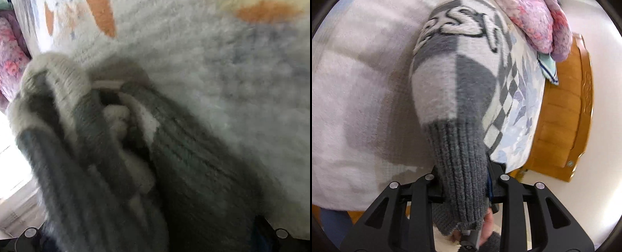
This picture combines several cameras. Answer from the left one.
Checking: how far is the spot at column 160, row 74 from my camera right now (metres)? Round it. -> About 0.08 m from the camera.
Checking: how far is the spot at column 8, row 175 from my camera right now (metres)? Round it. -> About 2.37 m from the camera.
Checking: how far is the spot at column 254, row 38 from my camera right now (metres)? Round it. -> About 0.04 m from the camera.
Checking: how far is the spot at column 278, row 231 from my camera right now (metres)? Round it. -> About 0.06 m from the camera.
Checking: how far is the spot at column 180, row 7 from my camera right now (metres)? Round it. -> About 0.06 m from the camera.
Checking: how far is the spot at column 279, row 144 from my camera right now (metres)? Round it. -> About 0.05 m from the camera.
